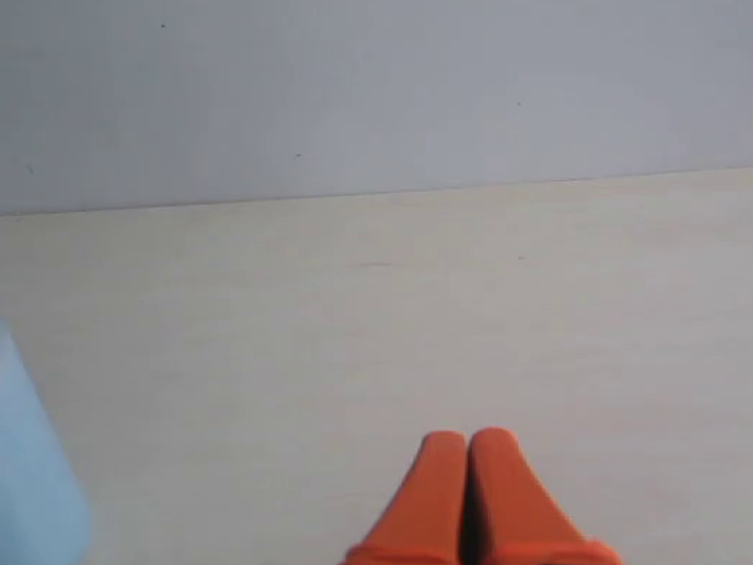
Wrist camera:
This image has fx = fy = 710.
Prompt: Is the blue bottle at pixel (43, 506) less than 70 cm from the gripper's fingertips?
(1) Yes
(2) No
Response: 1

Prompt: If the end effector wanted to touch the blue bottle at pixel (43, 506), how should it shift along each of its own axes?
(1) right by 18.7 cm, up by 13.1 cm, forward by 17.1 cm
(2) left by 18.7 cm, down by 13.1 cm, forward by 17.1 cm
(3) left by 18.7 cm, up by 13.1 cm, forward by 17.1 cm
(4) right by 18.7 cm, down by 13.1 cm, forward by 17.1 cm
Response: 2

